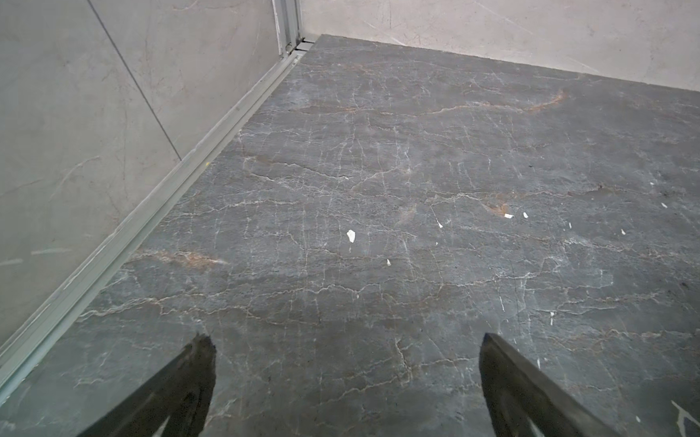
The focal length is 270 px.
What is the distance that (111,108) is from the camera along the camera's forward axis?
0.739 feet

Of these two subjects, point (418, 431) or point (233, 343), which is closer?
point (418, 431)

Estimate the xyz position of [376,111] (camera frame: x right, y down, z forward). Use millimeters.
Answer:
(30, -114, 294)

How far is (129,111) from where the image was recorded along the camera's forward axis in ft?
0.784

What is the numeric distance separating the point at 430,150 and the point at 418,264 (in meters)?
0.118

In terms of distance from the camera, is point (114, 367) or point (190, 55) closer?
point (114, 367)

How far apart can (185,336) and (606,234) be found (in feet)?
0.998

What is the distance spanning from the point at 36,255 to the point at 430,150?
0.334 meters

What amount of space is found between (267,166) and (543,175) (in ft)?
0.826

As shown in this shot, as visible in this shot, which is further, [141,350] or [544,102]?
[544,102]

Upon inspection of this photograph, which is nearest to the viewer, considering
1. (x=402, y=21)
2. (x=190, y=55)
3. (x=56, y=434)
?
(x=56, y=434)

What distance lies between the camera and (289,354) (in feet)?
0.518

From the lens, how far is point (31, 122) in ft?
0.590

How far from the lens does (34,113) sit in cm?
18.0

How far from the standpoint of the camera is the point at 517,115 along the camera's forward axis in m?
0.293

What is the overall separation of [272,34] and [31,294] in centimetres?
41.0

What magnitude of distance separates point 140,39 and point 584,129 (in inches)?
17.64

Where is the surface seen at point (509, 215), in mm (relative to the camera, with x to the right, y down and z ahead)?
(128, -3, 216)

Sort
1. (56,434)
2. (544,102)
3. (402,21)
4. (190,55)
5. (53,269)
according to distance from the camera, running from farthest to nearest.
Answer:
(402,21) > (544,102) > (190,55) > (53,269) > (56,434)

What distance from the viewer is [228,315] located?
169 millimetres

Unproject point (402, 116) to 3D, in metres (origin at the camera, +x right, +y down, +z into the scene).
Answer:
(0.057, -0.106, 0.289)

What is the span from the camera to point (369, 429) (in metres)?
0.140

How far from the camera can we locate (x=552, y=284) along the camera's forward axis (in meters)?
0.184
